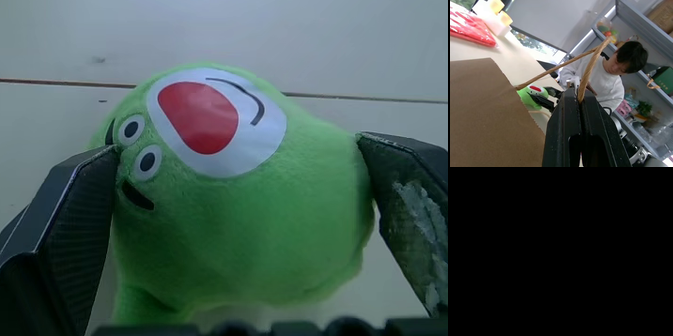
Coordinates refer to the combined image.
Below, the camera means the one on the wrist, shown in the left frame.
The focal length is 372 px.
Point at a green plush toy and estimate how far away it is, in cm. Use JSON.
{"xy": [234, 198], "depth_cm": 8.4}
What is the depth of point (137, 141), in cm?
10.2
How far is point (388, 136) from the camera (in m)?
0.089
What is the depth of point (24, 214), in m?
0.067
